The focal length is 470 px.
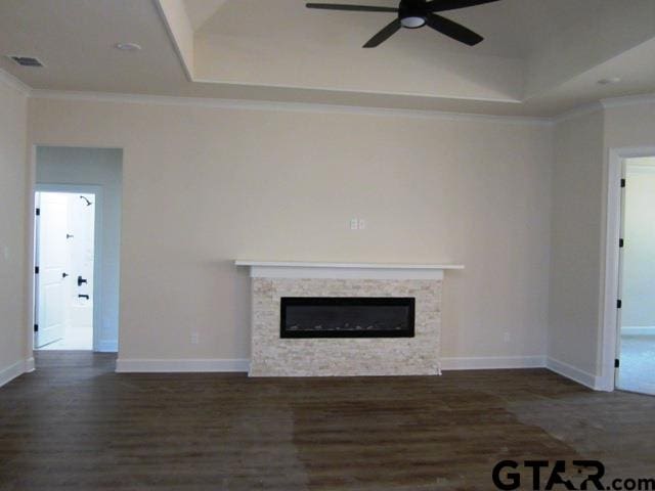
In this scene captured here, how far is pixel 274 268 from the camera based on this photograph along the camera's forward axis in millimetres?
4734

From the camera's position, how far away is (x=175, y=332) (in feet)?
15.9

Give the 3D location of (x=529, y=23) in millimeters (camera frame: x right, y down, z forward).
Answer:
(1767, -1946, 4070)

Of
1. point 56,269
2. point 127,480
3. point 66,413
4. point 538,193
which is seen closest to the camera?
point 127,480

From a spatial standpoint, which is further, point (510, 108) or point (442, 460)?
point (510, 108)

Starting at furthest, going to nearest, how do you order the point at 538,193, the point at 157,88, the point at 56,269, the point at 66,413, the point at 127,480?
the point at 56,269, the point at 538,193, the point at 157,88, the point at 66,413, the point at 127,480

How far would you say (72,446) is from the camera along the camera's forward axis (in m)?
3.13

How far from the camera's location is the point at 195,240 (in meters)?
4.85

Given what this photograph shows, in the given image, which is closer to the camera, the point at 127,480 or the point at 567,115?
the point at 127,480

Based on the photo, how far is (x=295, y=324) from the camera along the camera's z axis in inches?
190

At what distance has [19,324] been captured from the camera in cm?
462

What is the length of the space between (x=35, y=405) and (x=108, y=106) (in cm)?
288

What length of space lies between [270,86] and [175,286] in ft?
7.34

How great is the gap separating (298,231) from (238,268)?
73 cm

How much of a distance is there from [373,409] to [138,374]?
243 centimetres

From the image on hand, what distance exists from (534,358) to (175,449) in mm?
4032

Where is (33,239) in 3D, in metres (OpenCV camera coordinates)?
(-3.02, -0.06, 4.79)

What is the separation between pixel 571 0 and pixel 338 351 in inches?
146

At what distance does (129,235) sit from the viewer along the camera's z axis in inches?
189

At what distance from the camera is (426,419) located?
3713 mm

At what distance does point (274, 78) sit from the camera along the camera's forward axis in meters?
4.36

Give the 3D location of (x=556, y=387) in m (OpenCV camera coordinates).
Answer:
(2.27, 1.41, 4.62)
